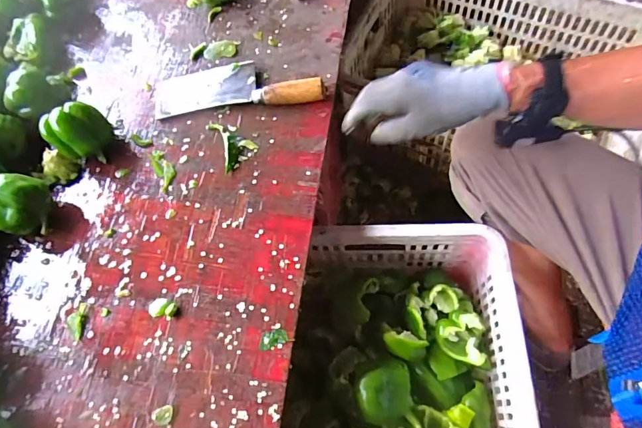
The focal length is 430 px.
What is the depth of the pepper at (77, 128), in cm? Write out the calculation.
Edge pixels: (38, 131), (114, 131)
Real size ≈ 10.2 cm
Apparent size = 114 - 38 = 76 px
Depth = focal length × real size / apparent size = 430 × 10.2 / 76 = 57.7 cm
